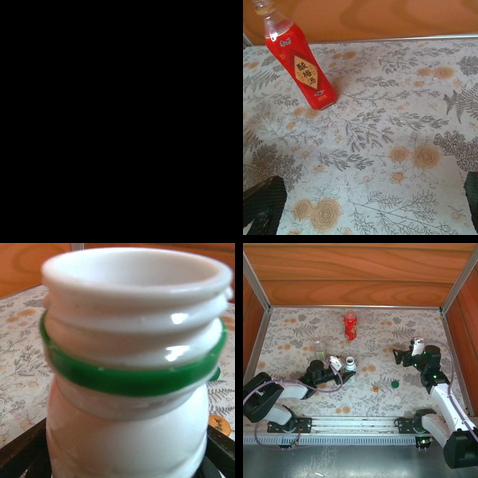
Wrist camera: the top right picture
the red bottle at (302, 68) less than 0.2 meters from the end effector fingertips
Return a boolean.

false

